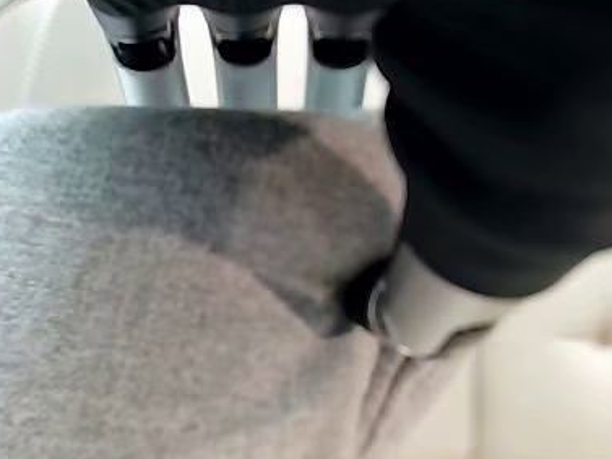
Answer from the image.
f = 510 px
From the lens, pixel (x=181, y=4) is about 93 millimeters away.
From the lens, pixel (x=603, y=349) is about 672 millimeters away.
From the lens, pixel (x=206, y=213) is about 108 millimeters away.
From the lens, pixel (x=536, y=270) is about 67 millimeters away.
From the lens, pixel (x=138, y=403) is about 99 millimeters away.
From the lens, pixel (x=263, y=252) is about 110 millimeters away.
